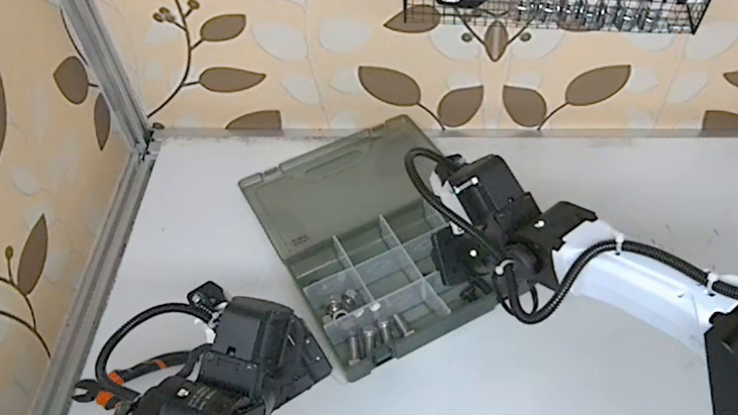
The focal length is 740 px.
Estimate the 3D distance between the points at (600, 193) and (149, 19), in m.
0.736
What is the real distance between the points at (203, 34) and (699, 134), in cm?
81.7
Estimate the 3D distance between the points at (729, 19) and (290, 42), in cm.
64.8
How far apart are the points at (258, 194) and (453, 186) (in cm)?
47.3
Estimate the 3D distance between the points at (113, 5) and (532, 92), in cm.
64.6
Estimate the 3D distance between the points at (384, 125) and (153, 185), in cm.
37.9
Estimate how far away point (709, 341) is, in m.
0.544
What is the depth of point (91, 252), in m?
1.143
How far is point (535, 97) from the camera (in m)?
1.210
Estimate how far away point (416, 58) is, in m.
1.143
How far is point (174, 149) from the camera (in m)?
1.226
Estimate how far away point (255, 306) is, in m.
0.638
